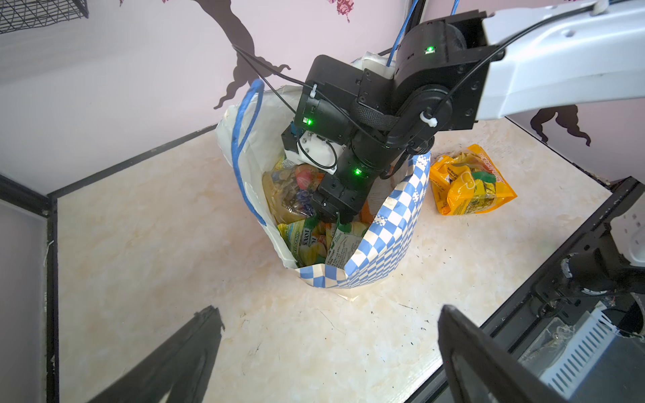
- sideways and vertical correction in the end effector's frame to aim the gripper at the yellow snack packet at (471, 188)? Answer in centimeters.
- 28.4 centimeters to the right / 10.2 centimeters down
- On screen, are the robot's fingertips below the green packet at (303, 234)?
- yes
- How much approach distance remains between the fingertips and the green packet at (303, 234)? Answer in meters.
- 0.243 meters
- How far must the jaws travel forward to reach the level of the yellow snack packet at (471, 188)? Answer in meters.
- 0.332 meters
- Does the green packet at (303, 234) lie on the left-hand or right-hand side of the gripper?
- left
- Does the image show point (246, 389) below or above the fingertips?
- below
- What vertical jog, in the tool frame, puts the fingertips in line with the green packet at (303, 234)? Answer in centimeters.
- 13.8 centimeters down
